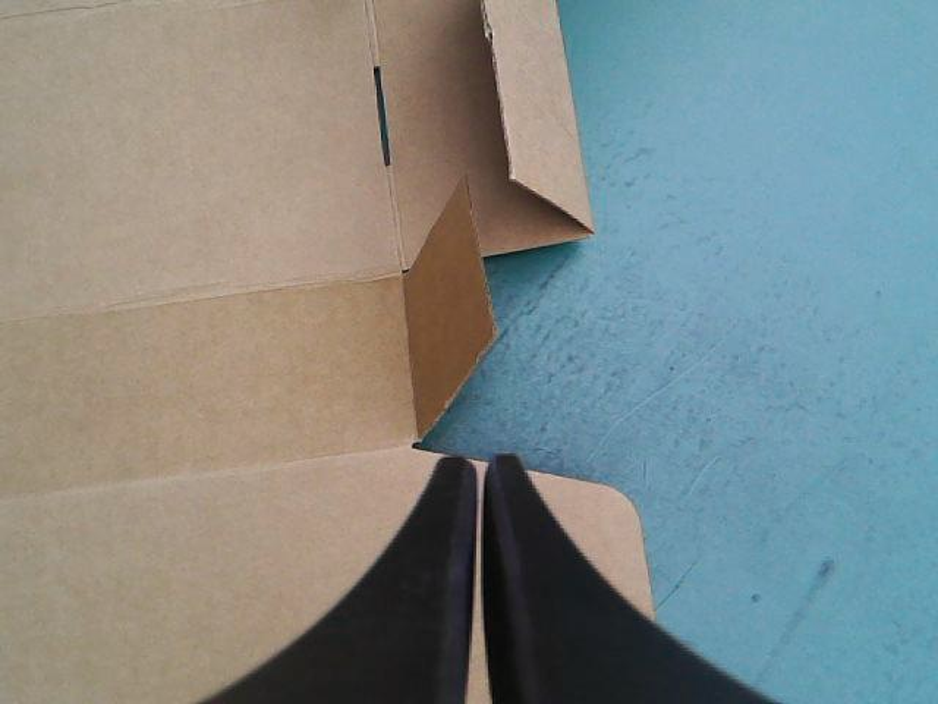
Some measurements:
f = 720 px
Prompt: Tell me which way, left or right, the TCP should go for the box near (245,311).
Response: Left

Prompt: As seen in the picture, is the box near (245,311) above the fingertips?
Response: Yes

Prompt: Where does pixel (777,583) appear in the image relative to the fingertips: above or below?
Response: Below

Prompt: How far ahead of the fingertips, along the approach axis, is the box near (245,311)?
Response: 0.251 m

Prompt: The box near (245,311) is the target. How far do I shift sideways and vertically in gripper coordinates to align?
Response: Left 0.118 m, down 0.058 m

